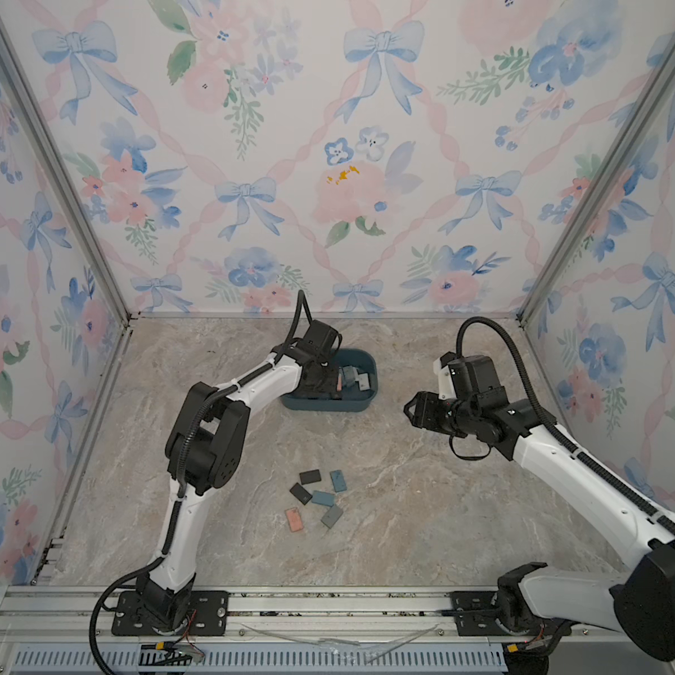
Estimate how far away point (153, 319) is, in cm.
122.4
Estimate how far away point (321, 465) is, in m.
0.939
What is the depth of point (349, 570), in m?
0.805
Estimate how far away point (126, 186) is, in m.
0.956
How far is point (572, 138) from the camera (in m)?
0.874
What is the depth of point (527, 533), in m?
0.849
